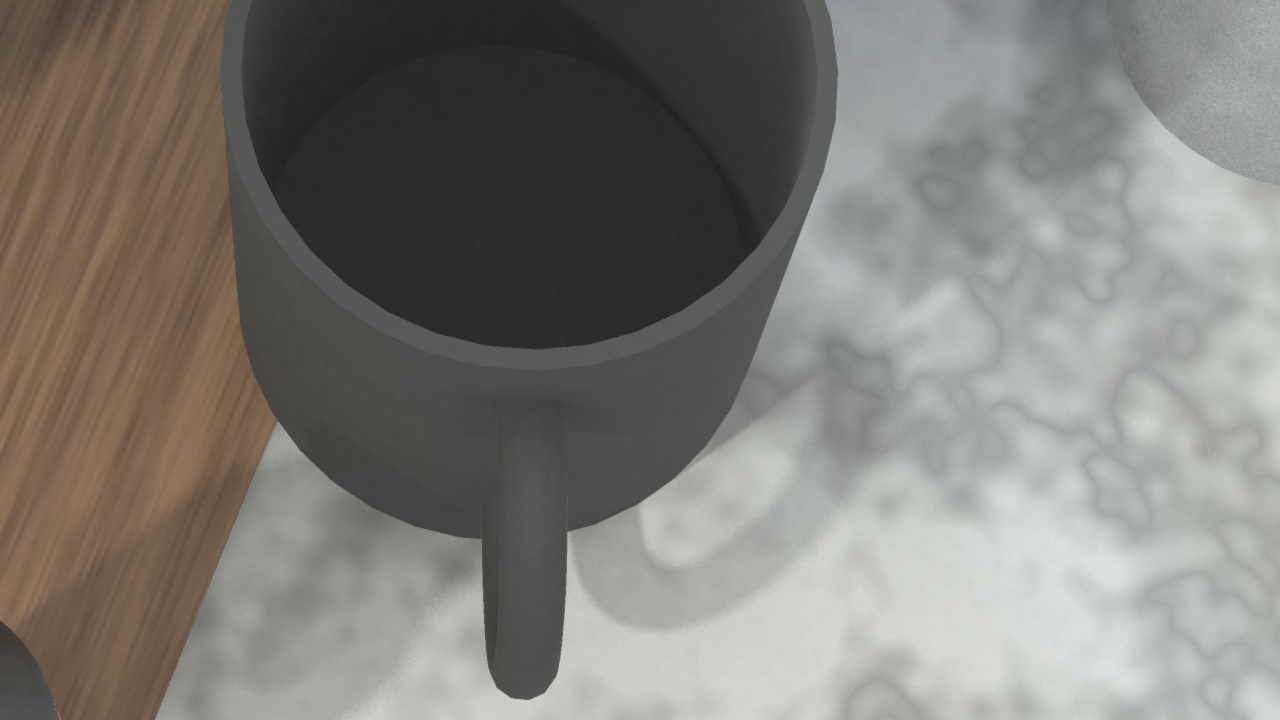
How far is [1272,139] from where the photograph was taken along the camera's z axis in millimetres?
686

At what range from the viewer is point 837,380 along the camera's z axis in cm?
69.1

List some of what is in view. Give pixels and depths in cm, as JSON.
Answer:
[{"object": "mug", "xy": [516, 242], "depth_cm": 68.9}]

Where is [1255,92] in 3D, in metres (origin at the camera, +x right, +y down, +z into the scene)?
(0.101, -0.044, 0.672)

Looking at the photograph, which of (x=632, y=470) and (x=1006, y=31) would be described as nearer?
(x=632, y=470)

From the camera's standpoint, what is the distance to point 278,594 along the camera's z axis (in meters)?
0.675

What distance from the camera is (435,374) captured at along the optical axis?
584mm

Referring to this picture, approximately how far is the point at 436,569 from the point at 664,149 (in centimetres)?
8.2

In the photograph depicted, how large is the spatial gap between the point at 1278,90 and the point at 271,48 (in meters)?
0.165

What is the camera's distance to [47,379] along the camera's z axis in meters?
0.681

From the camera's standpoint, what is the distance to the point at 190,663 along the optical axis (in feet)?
2.201

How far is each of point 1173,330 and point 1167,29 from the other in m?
0.053

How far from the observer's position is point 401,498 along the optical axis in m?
0.664

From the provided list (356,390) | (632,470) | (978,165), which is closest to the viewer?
(356,390)

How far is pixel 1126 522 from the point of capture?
68.9 centimetres

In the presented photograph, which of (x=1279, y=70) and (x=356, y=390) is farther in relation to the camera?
(x=1279, y=70)

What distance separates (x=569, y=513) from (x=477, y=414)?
2.76 inches

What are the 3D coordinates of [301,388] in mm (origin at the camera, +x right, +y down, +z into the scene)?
(-53, 4, 640)
